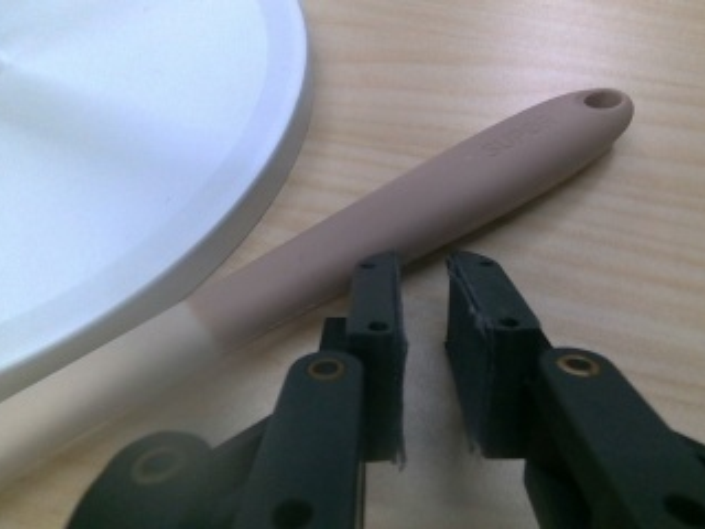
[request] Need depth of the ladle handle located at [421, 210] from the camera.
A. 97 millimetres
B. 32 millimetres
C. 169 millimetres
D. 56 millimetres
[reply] A.
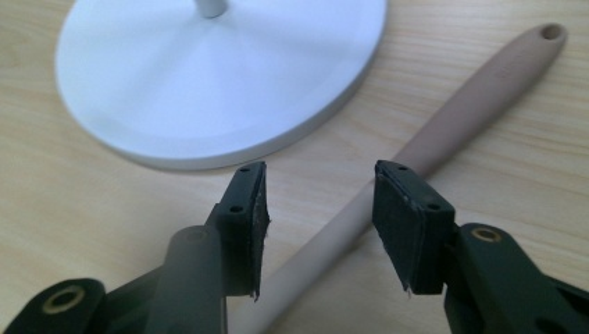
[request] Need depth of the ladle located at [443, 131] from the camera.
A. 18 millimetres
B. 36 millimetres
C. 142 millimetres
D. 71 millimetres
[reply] C.
